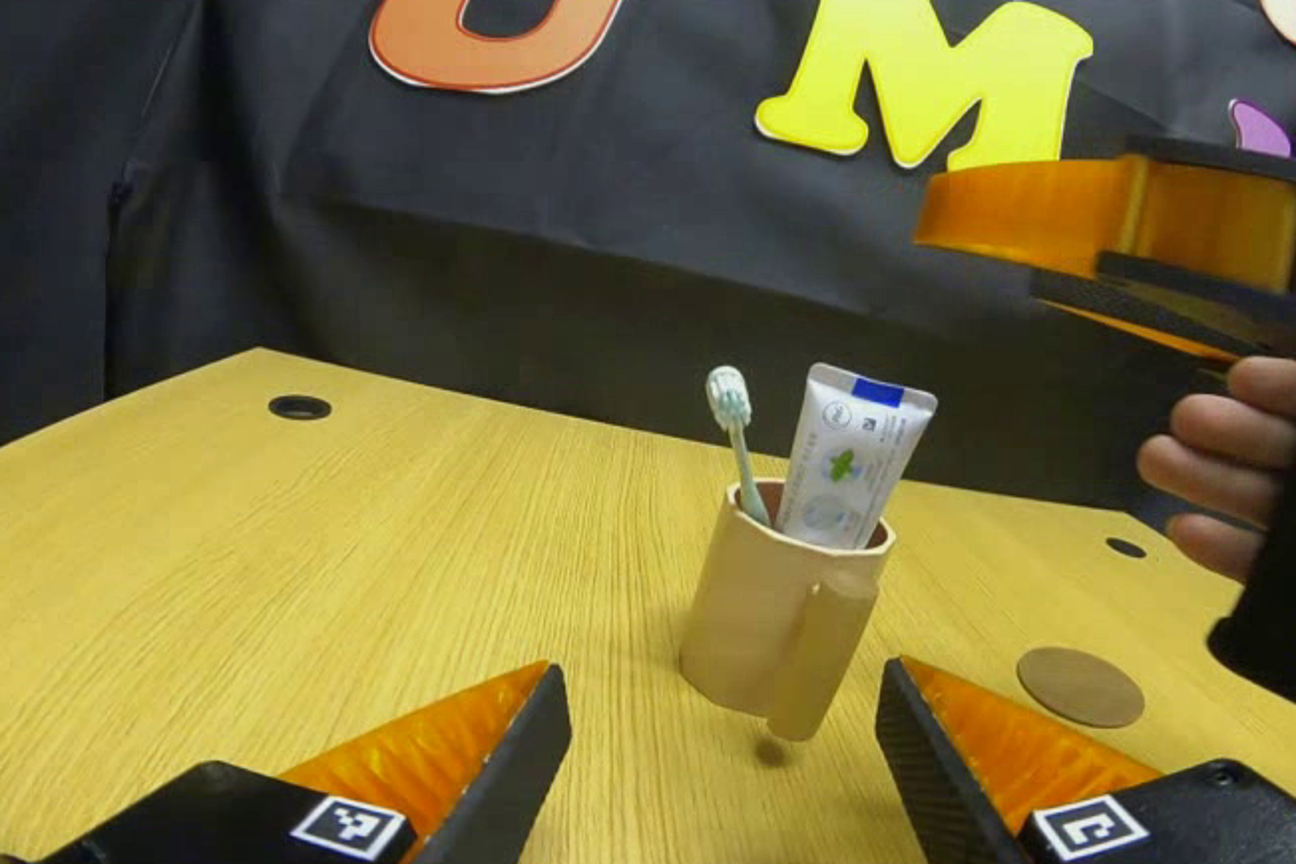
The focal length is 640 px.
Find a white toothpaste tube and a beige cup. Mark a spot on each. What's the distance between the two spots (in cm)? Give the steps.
White toothpaste tube: at (863, 417), depth ≈ 21.3 cm
Beige cup: at (783, 602), depth ≈ 22.7 cm
Offset in the image plane ≈ 8.2 cm
Depth offset = 22.7 − 21.3 = 1.4 cm
Straight-line distance = √(offset in the image plane² + depth offset²) = √(8.2² + 1.4²) = 8.3 cm
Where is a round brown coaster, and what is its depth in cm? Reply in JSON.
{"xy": [1066, 675], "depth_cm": 30.5}
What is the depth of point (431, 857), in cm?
6.3
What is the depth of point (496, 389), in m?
0.584
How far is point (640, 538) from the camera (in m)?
0.387
